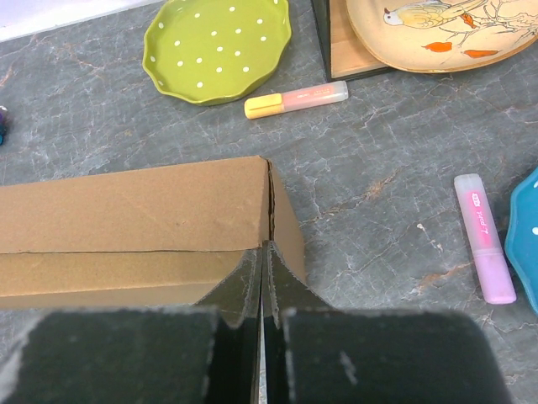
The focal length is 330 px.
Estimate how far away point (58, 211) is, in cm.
17.9
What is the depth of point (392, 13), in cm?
36.3
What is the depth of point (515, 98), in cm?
33.5
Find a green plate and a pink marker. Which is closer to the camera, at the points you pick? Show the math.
Green plate: pixel (217, 46), depth: about 41.9 cm
Pink marker: pixel (485, 238), depth: about 28.7 cm
Depths: 28.7 < 41.9
Closer to the camera: pink marker
